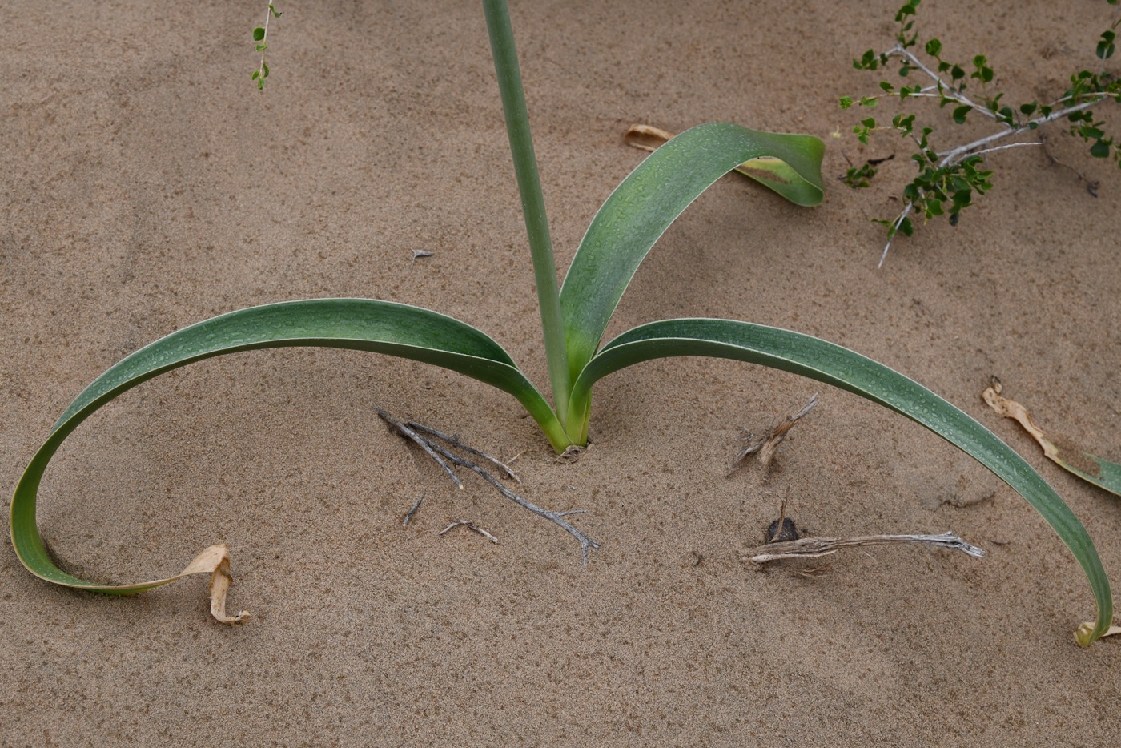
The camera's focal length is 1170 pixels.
the dried plant debris located at (852,542) longest visible dimension:
11.8cm
the dried plant debris located at (852,542) ↔ the withered yellow leaf fragment located at (218,581) distance:
31.3cm
the curved green leaf located at (276,334) distance from viewpoint:
54.7cm
